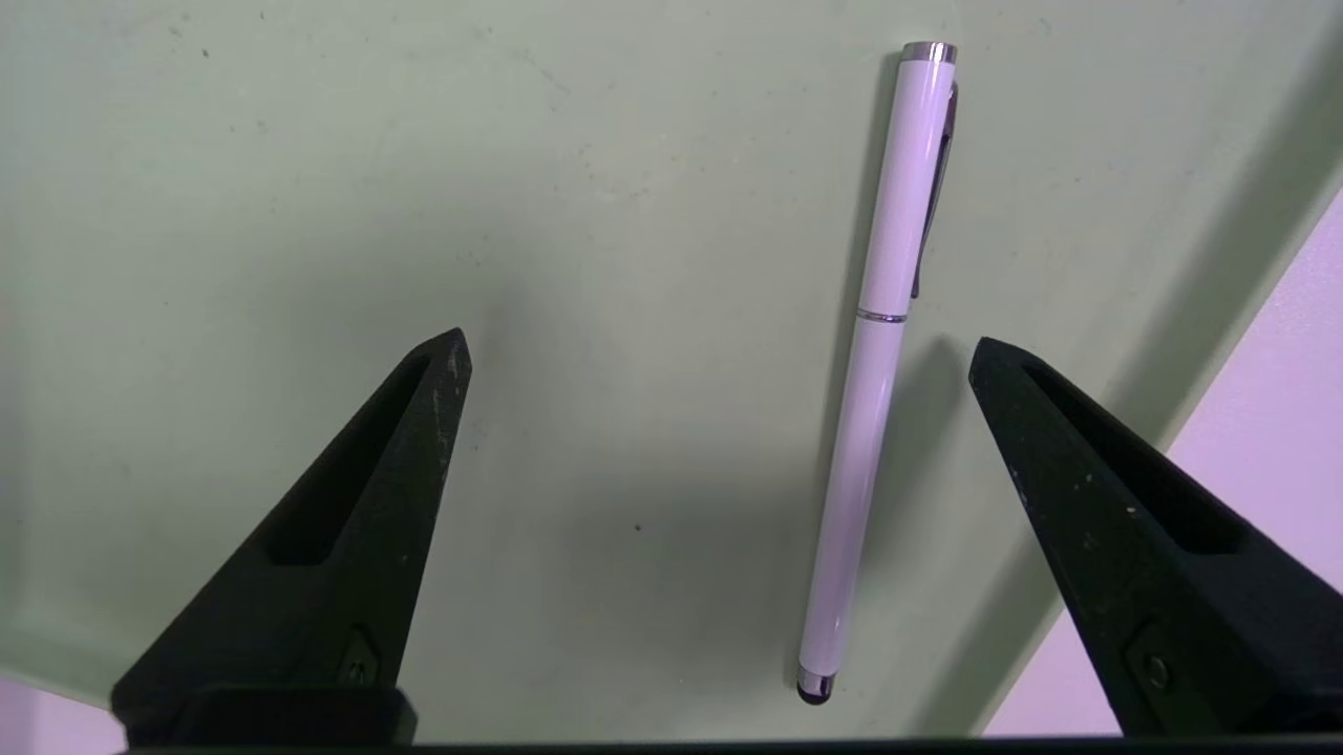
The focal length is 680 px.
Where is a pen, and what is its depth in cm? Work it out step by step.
Location: (881, 358)
Opposite edges: (821, 703), (935, 42)
Apparent size = √((935 − 821)² + (703 − 42)²) = 671 px
Actual size ≈ 13.5 cm
Distance from the camera = focal length × actual size ÷ apparent size = 680 × 13.5 ÷ 671 = 13.7 cm
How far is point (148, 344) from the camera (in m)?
0.15
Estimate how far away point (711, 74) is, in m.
0.12
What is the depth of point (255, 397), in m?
0.15
